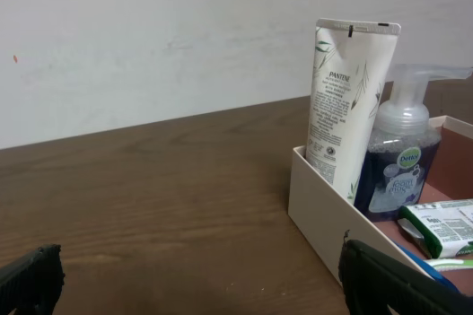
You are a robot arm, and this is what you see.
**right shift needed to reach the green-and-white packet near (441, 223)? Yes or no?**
Yes.

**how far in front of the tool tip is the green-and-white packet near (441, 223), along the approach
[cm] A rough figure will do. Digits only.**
15

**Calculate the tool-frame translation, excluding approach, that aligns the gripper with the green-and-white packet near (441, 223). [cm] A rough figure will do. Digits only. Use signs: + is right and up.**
[23, -11]

